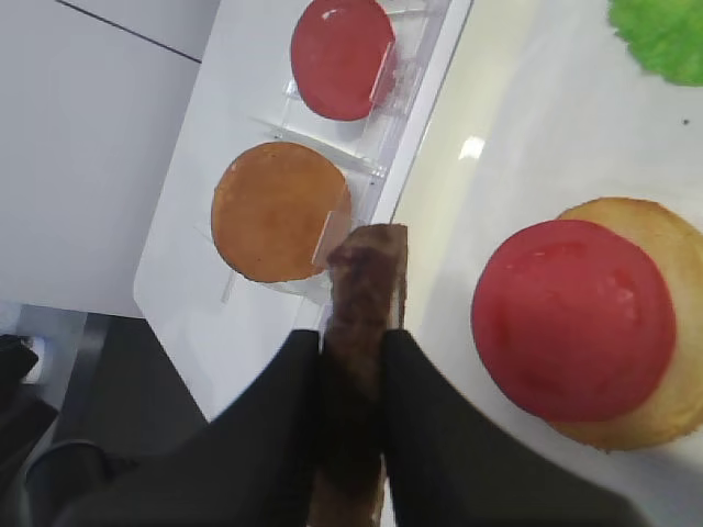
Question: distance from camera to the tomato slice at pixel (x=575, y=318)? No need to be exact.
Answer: Estimated at 21 centimetres.

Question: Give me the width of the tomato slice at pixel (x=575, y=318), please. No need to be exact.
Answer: 8 centimetres

